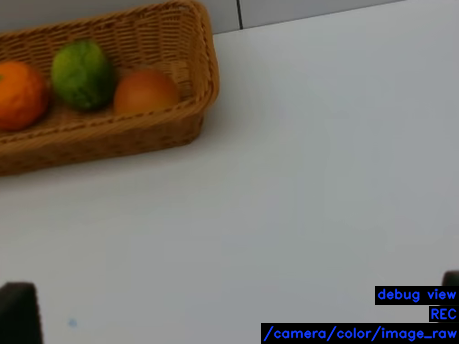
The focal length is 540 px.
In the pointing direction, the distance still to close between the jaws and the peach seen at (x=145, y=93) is 418mm.
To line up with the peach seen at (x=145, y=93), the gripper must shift left.
